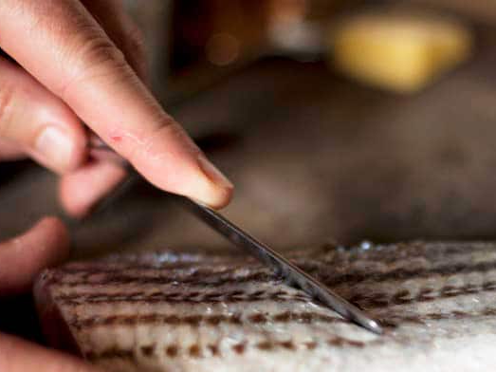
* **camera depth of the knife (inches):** 18.1
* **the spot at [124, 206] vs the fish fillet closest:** fish fillet
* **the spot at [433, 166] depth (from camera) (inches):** 22.7
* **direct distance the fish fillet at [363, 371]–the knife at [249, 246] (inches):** 2.7
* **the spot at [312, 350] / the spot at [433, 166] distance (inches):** 6.9
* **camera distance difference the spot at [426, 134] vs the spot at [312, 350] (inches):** 7.2
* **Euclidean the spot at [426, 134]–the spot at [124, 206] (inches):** 5.0
